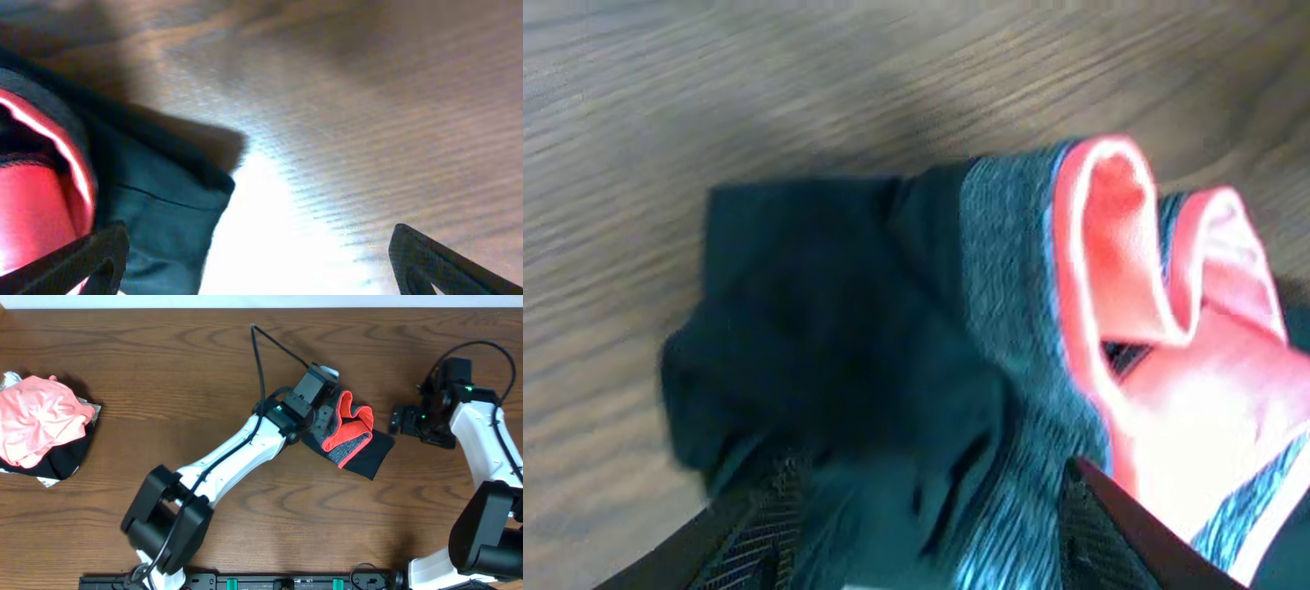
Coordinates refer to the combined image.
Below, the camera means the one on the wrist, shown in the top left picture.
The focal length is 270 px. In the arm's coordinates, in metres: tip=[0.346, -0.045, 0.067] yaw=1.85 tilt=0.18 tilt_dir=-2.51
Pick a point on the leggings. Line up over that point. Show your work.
Leggings: pixel (154, 196)
Spot straight below the gripper: (267, 168)
Offset right in the image ≈ -0.066 m
Offset up in the image ≈ -0.011 m
Image right, in the arm's axes = (cos(yaw), sin(yaw)) = (cos(1.85), sin(1.85)) = (-0.276, 0.961)
Image up, in the arm's axes = (-sin(yaw), cos(yaw)) = (-0.961, -0.276)
Move = offset right × image right + offset up × image up = -0.066 × (-0.276, 0.961) + (-0.011) × (-0.961, -0.276) = (0.029, -0.060) m
Target = tip + move = (0.346, -0.045) + (0.029, -0.060) = (0.375, -0.105) m
Distance to move = √(0.029² + (-0.060)²) = 0.067 m
Lined up before the move (within 0.02 m)? 0.067 ≥ 0.02, so no
